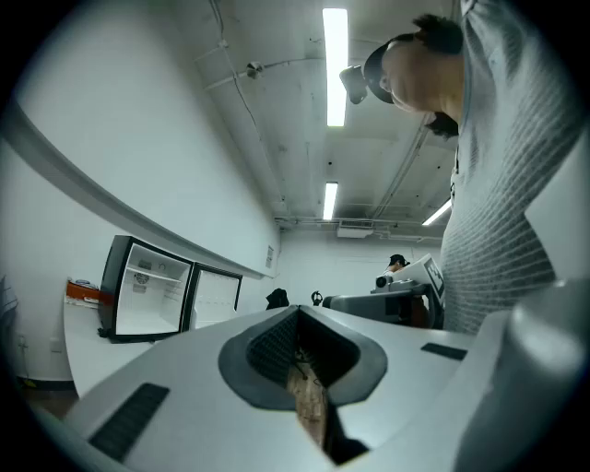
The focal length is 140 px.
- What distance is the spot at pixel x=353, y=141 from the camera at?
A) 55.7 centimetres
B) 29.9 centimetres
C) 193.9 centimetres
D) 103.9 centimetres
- C
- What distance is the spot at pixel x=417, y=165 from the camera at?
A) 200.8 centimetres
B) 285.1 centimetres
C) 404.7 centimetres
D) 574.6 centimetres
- A
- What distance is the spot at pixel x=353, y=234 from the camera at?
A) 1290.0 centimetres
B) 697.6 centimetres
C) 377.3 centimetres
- C
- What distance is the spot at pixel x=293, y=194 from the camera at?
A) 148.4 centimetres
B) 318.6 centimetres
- B
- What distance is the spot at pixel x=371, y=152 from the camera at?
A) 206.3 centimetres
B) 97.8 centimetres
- A
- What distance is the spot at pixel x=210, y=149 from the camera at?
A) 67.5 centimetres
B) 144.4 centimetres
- B
